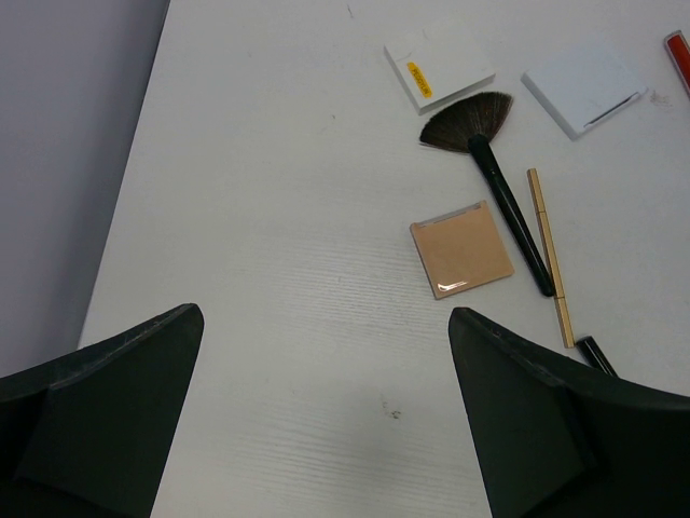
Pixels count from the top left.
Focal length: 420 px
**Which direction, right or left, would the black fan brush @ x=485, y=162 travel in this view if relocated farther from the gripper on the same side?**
right

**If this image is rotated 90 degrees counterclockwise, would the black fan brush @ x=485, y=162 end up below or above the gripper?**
above

